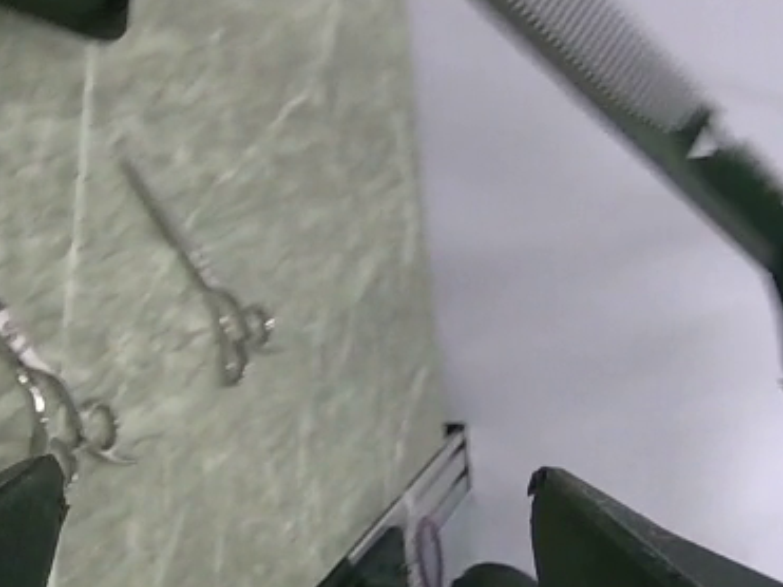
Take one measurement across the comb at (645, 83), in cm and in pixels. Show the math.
Actual size ≈ 2.7 cm
Edges: (607, 120), (671, 59)
Apparent size = √((671 - 607)² + (120 - 59)²) = 88 px
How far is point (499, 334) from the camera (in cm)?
78.7
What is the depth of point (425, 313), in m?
0.75
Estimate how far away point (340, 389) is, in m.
0.60
